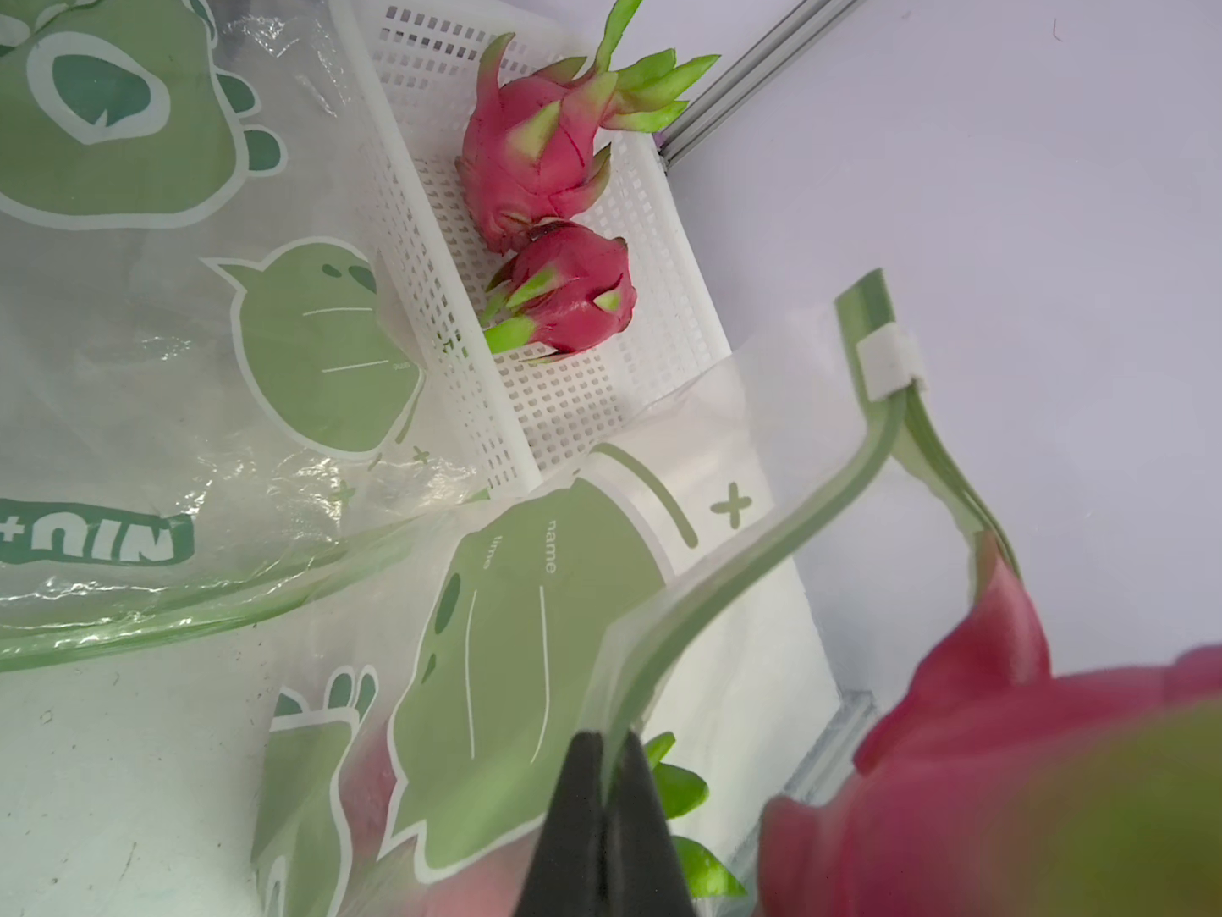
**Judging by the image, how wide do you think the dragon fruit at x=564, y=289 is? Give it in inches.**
4.3 in

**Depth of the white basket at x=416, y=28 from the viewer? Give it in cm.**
38.0 cm

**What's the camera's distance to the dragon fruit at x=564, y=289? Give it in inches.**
16.1 in

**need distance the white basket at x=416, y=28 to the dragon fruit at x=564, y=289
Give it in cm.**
18.5 cm

